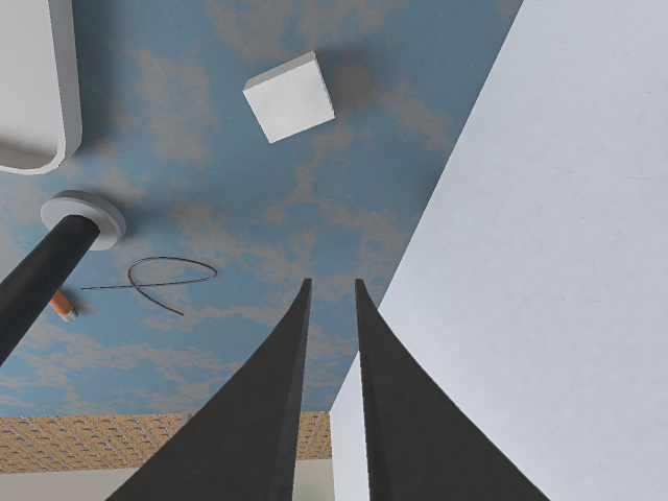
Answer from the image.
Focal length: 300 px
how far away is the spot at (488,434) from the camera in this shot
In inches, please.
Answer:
11.4
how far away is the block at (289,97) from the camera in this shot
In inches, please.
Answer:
11.6
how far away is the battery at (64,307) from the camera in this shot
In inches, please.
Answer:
20.2
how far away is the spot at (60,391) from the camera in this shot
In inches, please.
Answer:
29.5
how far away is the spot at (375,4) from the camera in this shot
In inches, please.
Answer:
11.2
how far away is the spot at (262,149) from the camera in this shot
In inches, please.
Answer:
14.6
